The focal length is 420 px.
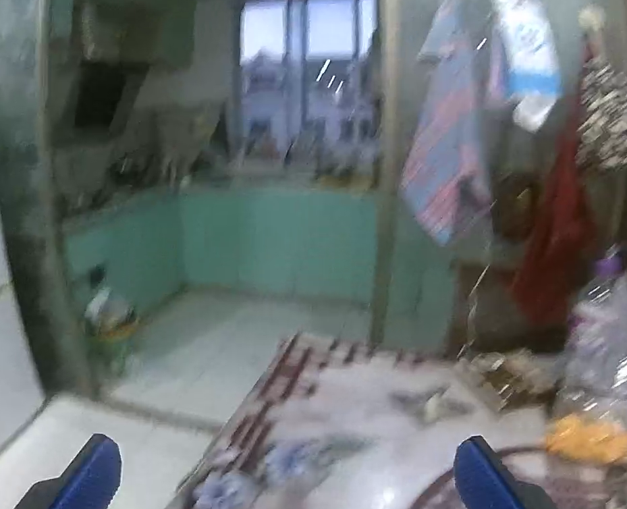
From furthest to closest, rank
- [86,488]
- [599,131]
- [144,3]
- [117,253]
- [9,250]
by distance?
[144,3], [117,253], [9,250], [599,131], [86,488]

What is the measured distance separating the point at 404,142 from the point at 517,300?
0.512 metres

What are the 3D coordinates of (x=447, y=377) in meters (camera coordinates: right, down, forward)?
(0.223, 0.194, 0.634)

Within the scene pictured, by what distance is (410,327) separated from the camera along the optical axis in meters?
1.268

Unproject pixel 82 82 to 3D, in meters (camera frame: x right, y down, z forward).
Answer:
(-1.321, -1.083, 2.032)

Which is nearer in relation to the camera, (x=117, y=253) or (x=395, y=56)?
(x=395, y=56)

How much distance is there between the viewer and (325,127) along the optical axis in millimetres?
3017

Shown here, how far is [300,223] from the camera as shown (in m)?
2.643

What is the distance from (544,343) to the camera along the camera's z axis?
107.6 cm

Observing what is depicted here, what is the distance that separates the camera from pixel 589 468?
1.350 ft

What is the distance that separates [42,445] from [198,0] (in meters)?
3.272

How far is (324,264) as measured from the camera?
2695 mm

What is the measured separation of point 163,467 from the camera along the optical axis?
128.2 centimetres

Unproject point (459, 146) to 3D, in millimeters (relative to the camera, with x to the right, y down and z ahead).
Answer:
(353, -271, 948)

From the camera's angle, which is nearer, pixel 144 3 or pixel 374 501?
pixel 374 501

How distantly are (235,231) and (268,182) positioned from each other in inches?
16.70

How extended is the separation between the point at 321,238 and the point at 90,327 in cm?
148.8

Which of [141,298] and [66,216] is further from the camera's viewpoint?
[141,298]

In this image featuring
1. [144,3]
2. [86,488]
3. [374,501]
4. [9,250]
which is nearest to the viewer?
[86,488]

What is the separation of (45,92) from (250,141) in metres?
1.992

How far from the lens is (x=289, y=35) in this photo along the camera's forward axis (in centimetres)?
293.8

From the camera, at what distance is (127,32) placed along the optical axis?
2596mm

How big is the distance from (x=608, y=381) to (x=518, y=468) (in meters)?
0.181
